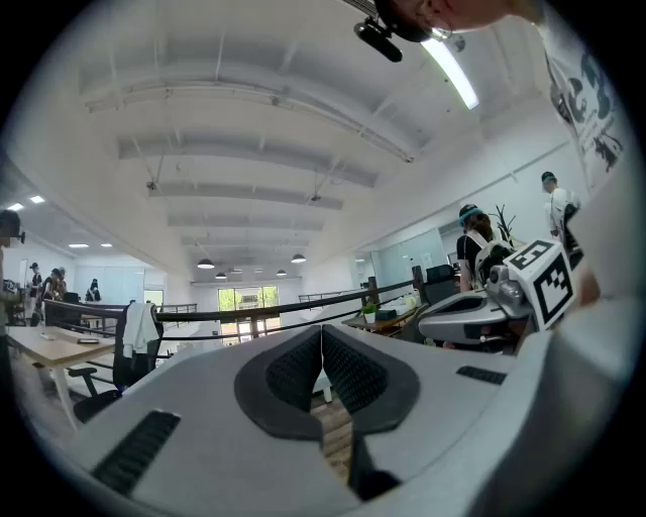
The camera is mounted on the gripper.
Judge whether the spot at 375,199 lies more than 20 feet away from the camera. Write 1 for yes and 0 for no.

0

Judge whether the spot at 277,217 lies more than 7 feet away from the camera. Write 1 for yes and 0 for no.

1

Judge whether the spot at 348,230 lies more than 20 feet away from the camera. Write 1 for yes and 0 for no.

0

